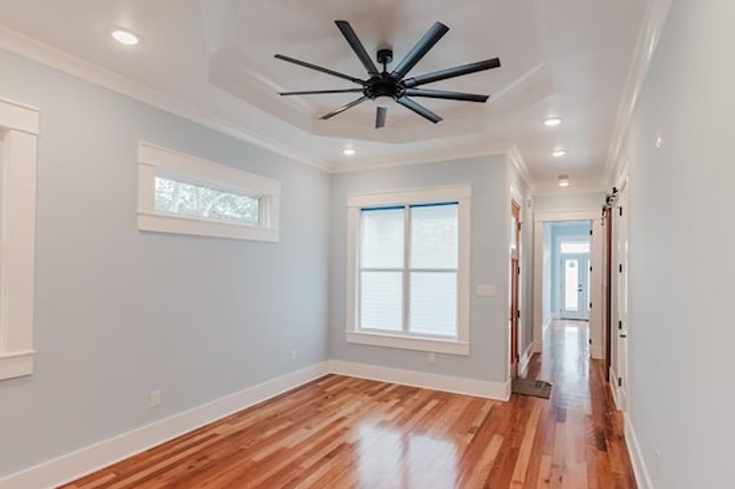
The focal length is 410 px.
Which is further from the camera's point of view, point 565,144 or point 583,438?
point 565,144

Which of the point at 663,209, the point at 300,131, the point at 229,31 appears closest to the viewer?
the point at 663,209

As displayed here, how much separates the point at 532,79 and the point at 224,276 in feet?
10.4

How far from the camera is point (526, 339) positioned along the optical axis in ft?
21.3

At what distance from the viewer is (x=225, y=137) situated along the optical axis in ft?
12.8

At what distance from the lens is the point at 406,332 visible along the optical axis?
5092 mm

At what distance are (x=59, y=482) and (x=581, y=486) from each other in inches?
132

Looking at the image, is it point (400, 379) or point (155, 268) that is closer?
point (155, 268)

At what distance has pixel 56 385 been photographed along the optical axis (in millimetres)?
2613

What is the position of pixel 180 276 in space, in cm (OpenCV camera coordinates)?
(-157, 27, 344)

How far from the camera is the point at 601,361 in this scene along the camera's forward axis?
6.40m

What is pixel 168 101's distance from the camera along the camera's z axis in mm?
3303

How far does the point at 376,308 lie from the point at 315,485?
111 inches

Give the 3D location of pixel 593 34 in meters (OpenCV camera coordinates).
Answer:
(1.26, -1.17, 2.36)

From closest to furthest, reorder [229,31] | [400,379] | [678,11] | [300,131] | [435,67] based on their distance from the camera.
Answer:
[678,11], [229,31], [435,67], [300,131], [400,379]

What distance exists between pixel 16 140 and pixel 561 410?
493cm

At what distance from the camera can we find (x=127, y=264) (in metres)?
3.04

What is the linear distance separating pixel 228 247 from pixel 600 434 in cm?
370

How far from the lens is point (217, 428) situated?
11.7 feet

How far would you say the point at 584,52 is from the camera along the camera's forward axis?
257 centimetres

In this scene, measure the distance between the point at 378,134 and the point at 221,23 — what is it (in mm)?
2081

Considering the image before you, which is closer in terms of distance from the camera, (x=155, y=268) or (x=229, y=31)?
(x=229, y=31)

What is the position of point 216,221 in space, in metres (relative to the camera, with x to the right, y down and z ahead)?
(-1.40, -0.21, 3.80)
